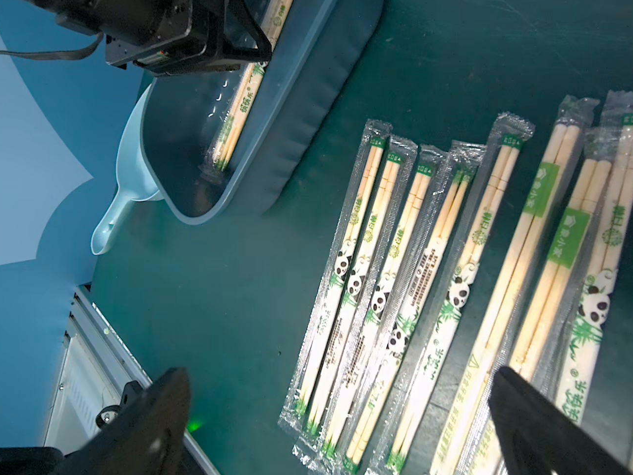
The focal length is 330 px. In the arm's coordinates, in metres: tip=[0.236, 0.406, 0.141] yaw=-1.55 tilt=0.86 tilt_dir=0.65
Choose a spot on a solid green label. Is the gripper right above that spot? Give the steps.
Solid green label: pixel (570, 231)
Going straight down, the gripper lands at: (455, 337)
Offset right in the image ≈ 0.062 m
Offset up in the image ≈ 0.055 m
Image right, in the arm's axes = (cos(yaw), sin(yaw)) = (cos(-1.55), sin(-1.55)) = (0.021, -1.000)
Image up, in the arm's axes = (-sin(yaw), cos(yaw)) = (1.000, 0.021)
Move = offset right × image right + offset up × image up = 0.062 × (0.021, -1.000) + 0.055 × (1.000, 0.021) = (0.056, -0.061) m
Goal = tip + move = (0.236, 0.406) + (0.056, -0.061) = (0.292, 0.345) m
Length of the move = √(0.056² + (-0.061)²) = 0.083 m
Lined up (within 0.02 m)? 0.083 ≥ 0.02, so no
